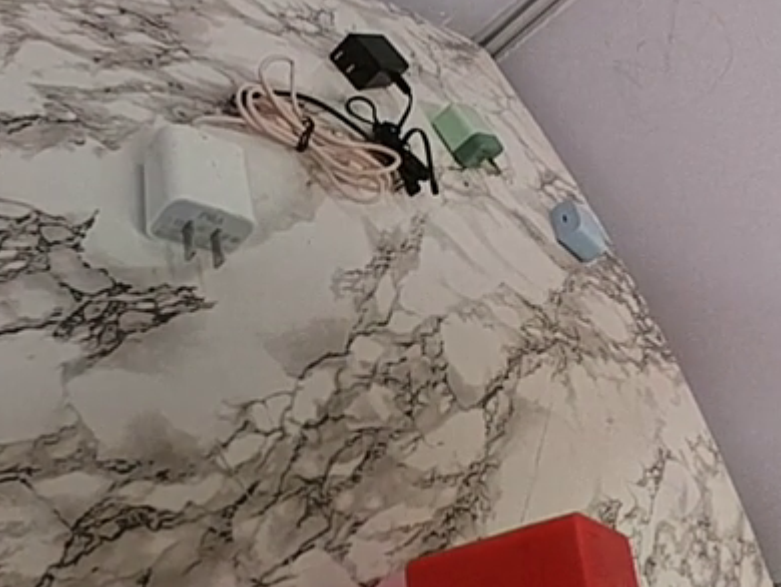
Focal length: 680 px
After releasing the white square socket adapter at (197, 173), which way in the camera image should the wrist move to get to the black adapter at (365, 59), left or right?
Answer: right
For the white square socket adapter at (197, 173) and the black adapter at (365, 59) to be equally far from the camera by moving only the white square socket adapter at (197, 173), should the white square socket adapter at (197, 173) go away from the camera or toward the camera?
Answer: away from the camera
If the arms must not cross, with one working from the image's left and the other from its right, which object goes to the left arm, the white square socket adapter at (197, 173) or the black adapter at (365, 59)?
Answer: the white square socket adapter
